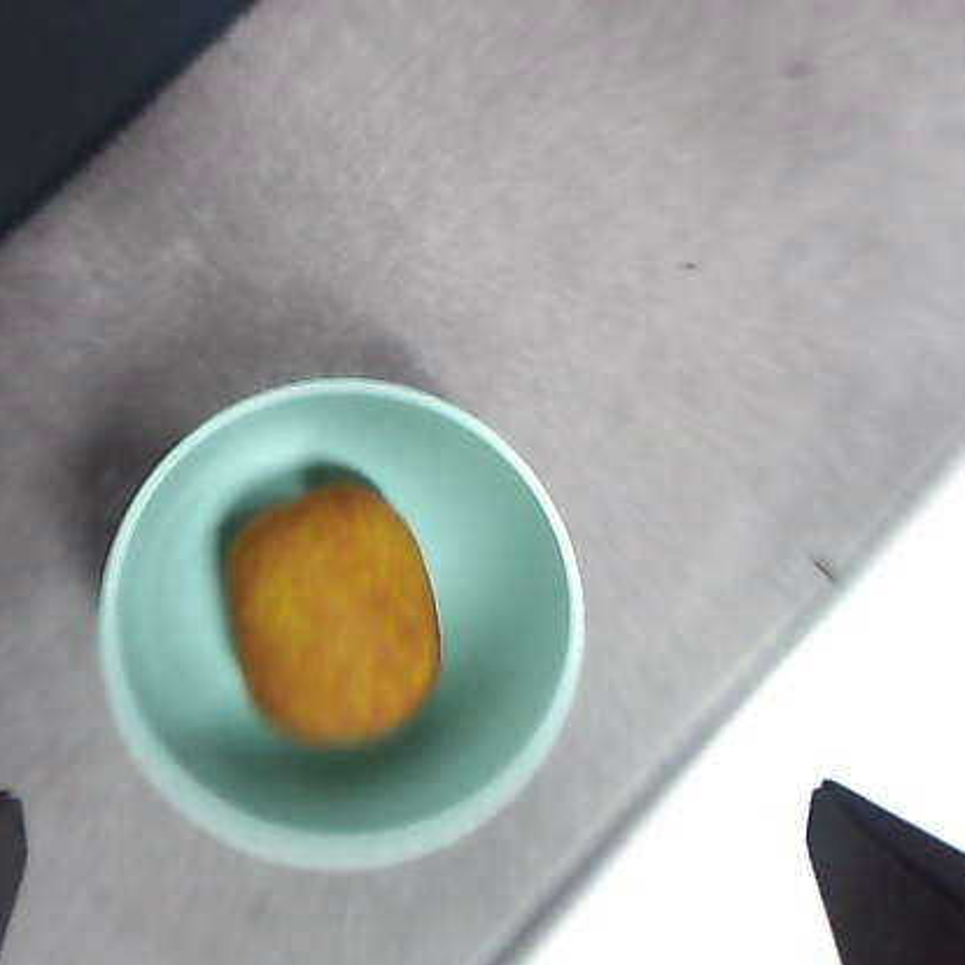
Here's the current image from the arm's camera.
<question>distance from fingertips to the bowl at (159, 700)? Tell me briefly.</question>
<answer>16.2 centimeters from the fingertips.</answer>
<question>What's the fingertip-to-target distance if the target is the yellow-brown fruit? Answer in a sentence.</question>
<answer>The gap is 15.3 centimeters.</answer>
